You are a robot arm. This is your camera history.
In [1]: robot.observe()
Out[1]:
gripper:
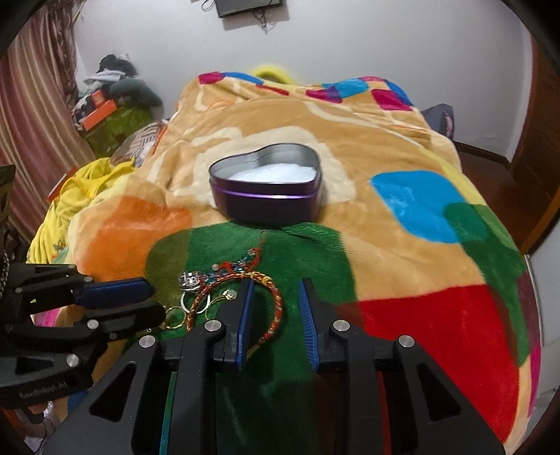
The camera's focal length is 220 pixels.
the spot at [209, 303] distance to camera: 13 centimeters
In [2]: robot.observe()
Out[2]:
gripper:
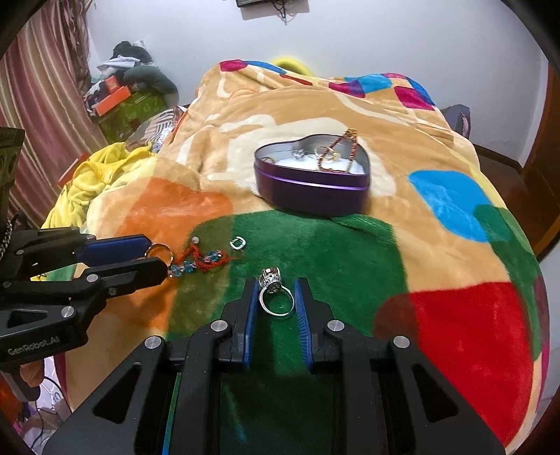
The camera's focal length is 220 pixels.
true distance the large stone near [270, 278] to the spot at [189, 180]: 14 centimeters
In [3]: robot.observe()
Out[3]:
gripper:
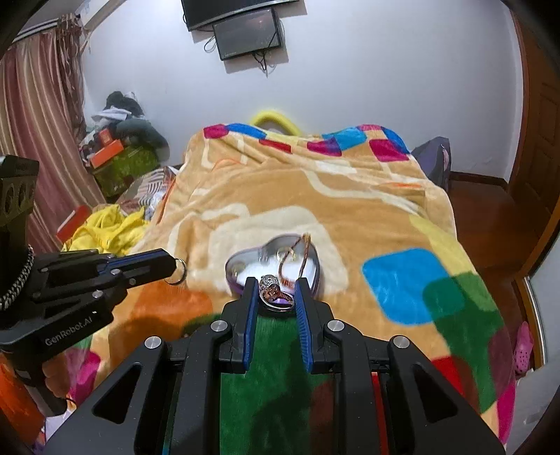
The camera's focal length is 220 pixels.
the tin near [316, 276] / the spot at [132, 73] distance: 196 centimeters
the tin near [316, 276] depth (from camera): 19 centimeters
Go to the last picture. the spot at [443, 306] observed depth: 16 centimeters
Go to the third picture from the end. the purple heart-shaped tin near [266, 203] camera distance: 15 centimeters
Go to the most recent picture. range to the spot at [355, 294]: 20 centimeters
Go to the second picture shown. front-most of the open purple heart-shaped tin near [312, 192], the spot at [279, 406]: the spot at [279, 406]
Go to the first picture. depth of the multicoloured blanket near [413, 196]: 16 centimeters
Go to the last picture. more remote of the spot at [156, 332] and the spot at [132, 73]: the spot at [132, 73]
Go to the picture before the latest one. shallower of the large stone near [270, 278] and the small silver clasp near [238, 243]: the large stone
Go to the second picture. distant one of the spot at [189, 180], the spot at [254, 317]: the spot at [189, 180]
